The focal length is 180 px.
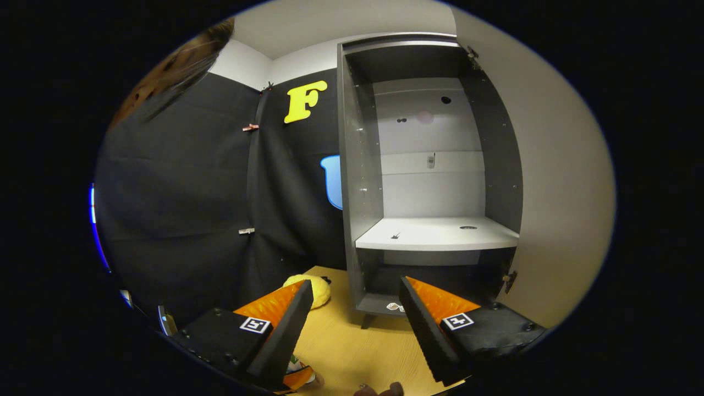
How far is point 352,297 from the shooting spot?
366mm

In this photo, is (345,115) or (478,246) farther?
(345,115)

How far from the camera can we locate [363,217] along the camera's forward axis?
408 millimetres

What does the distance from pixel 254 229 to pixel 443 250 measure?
3.147 feet

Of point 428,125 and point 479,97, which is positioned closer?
point 479,97

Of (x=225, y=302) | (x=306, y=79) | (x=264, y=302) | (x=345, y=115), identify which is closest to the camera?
(x=264, y=302)

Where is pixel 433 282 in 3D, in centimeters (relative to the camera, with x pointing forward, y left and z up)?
(44.7, -24.0, -27.7)

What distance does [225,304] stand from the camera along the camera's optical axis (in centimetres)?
62.1

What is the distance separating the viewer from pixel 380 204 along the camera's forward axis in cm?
56.4

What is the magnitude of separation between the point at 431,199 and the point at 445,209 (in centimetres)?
6.0

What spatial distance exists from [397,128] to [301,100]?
2.160ft

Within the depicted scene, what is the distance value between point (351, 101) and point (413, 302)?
0.437 meters

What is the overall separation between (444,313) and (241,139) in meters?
1.172

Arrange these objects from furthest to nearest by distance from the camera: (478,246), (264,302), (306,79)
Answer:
(306,79), (478,246), (264,302)

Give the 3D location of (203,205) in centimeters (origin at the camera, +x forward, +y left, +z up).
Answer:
(63.9, 74.2, -2.1)

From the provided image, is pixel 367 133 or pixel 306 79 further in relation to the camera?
pixel 306 79

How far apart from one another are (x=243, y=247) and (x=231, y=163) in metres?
0.538

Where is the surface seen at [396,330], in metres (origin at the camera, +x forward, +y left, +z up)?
(0.337, -0.113, -0.382)

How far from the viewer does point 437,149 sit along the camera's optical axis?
518mm

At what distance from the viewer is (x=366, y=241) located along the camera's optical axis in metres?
0.355

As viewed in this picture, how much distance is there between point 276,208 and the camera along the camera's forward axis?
2.937 feet

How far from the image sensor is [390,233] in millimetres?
401

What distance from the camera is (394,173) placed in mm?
583
